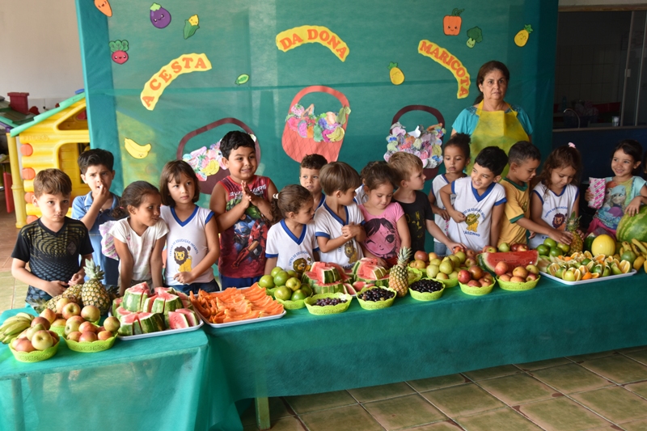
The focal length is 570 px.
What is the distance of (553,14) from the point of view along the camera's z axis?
6.30m

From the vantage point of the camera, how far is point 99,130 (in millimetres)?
5418

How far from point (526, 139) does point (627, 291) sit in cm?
189

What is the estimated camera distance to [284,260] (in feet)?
12.1

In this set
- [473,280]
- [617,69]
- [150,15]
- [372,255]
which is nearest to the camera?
[473,280]

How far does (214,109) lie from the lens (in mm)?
5664

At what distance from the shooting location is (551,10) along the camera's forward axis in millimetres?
6277

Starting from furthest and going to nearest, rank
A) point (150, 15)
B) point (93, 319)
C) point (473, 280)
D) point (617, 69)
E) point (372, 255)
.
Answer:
point (617, 69) → point (150, 15) → point (372, 255) → point (473, 280) → point (93, 319)

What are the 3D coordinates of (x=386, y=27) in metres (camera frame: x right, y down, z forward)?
(0.66, -1.96, 5.95)

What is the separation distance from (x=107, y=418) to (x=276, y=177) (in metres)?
3.68

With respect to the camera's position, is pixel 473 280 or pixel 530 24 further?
pixel 530 24

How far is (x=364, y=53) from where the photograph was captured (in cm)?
593

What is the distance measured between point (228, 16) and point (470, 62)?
8.60ft

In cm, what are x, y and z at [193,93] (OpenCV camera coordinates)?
(-127, -120, 559)

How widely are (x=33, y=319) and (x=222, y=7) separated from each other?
3764mm

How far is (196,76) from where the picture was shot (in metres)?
5.57

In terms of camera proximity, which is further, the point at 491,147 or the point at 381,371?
the point at 491,147

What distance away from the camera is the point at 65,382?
97.0 inches

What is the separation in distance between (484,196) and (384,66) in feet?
7.97

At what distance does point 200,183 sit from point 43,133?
10.7ft

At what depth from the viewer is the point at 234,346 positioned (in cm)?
284

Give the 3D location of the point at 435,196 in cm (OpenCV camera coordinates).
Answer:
(93, -15, 475)

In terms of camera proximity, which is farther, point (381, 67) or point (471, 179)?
point (381, 67)
